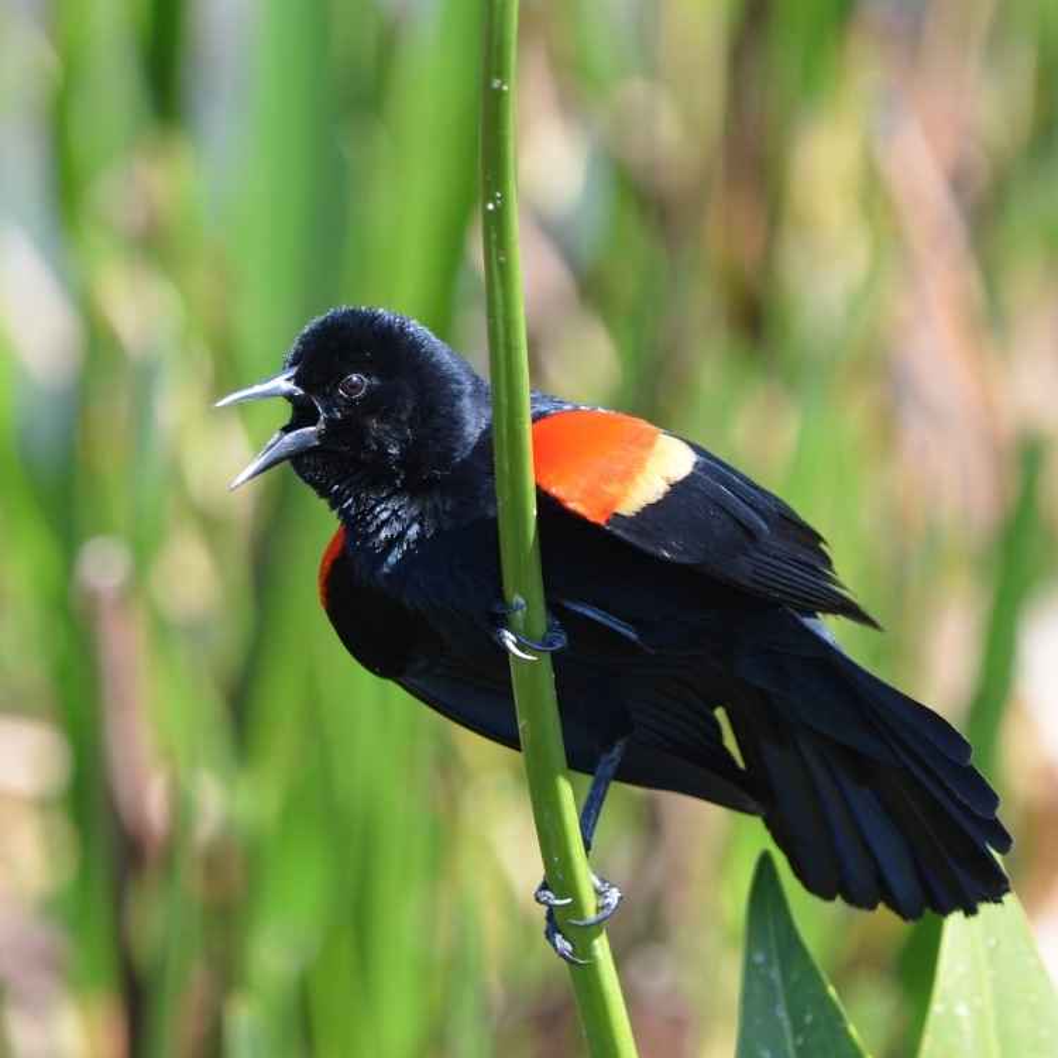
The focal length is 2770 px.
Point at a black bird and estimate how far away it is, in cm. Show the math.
Pixel: (627, 614)
Edge pixels: (277, 377), (1005, 879)
Apparent span = √((1005 - 277)² + (879 - 377)²) = 884 px
Real span ≈ 19.0 cm
Depth = focal length · real span / apparent span = 2770 · 19.0 / 884 = 59.5 cm
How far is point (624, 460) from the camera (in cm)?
57.2
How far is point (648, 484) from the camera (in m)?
0.57
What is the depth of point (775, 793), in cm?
63.0
